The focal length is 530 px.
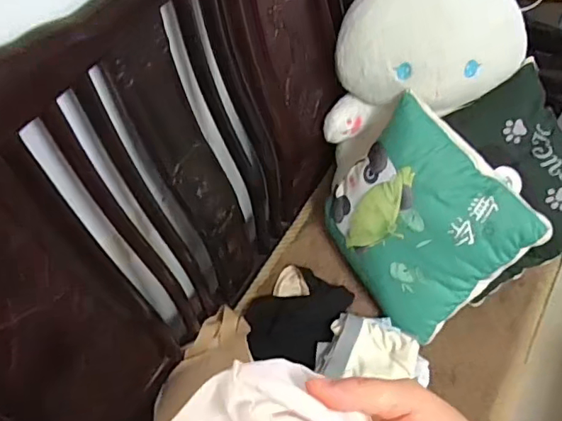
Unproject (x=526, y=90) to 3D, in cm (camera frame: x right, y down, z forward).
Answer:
(45.4, -22.3, 98.5)

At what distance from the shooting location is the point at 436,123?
0.938m

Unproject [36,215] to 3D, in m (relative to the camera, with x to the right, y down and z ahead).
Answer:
(-0.270, 0.005, 0.581)

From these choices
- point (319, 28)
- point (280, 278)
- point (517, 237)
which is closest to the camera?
point (517, 237)

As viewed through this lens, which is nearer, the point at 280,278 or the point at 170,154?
the point at 170,154

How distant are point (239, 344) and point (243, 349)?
0.011 meters

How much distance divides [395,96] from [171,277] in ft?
1.717

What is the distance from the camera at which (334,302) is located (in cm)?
103.1

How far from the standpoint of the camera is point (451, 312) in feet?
3.097

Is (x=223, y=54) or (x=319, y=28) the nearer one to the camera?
(x=223, y=54)

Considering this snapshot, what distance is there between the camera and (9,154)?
529mm

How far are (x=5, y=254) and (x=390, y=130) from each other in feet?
2.178

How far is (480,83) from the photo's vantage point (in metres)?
0.993

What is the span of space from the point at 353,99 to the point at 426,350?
0.496 m

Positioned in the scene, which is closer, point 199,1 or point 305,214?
point 199,1

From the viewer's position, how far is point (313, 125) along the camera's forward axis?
1.061m

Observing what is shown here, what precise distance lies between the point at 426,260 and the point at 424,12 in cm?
43.0

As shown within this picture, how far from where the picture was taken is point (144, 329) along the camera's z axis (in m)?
0.824

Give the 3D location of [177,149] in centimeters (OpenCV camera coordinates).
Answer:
(-15.0, -8.8, 76.3)

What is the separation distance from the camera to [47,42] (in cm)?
51.5

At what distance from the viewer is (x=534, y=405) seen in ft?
4.710

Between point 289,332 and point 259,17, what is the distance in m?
0.570

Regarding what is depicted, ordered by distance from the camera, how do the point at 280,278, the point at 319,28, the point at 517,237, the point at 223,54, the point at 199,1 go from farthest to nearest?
1. the point at 280,278
2. the point at 319,28
3. the point at 517,237
4. the point at 223,54
5. the point at 199,1
